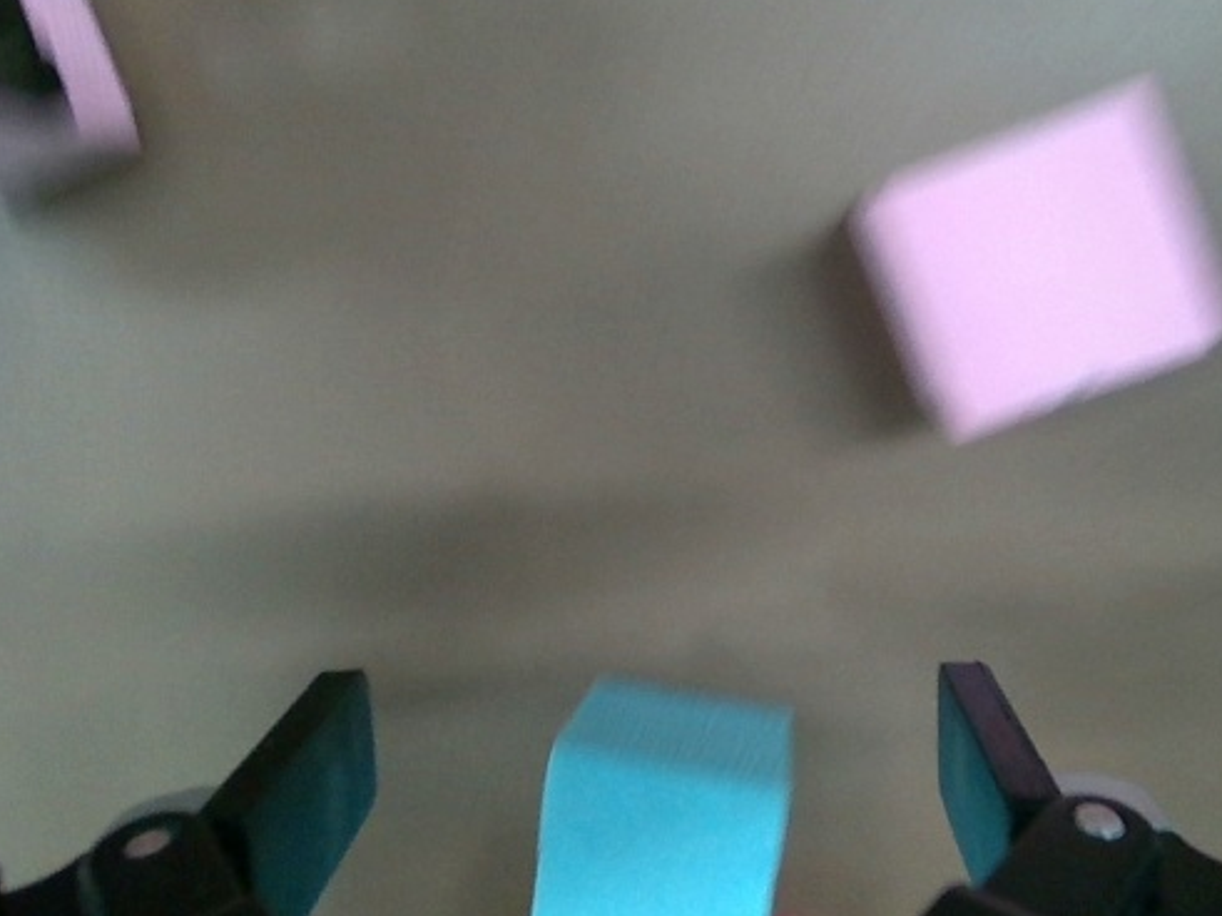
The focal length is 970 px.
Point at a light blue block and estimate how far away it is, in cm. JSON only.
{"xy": [660, 802], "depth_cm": 22.1}
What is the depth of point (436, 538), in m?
0.293
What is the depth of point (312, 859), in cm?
12.6
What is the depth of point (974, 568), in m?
0.281
